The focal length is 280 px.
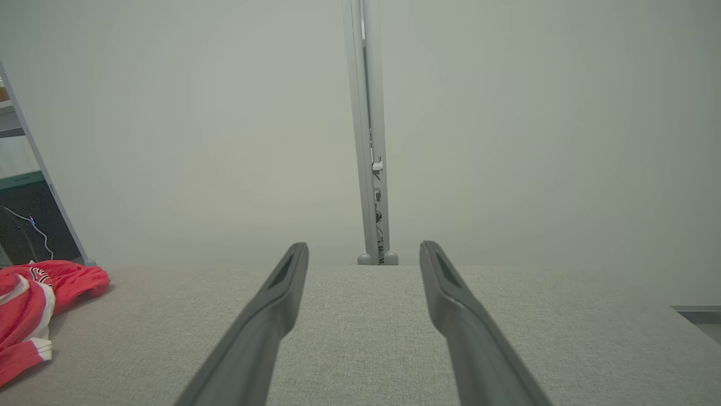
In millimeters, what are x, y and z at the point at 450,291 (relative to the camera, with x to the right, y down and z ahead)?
(26, 19, 79)

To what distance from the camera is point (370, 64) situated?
0.603 meters

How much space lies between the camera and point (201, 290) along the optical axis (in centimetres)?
41.6

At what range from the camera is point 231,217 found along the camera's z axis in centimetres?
77.6

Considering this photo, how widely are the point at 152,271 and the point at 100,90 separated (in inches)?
21.75

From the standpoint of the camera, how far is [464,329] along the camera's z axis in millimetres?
70

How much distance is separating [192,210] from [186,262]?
183 mm

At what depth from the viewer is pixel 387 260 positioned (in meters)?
0.769

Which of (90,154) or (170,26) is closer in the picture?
(170,26)

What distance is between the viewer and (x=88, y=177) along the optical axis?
0.790 m

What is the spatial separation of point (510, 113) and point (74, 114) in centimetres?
112.2

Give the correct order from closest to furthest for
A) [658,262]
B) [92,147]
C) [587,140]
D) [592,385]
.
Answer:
1. [592,385]
2. [587,140]
3. [658,262]
4. [92,147]

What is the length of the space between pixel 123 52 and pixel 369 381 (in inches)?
35.85

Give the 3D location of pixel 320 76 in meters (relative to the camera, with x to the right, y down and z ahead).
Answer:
(-0.091, -0.334, 0.619)

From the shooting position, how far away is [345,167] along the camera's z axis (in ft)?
2.248

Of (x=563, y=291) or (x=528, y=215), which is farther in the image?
(x=528, y=215)

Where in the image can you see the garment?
(33,304)

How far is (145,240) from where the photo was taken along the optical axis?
0.845 meters
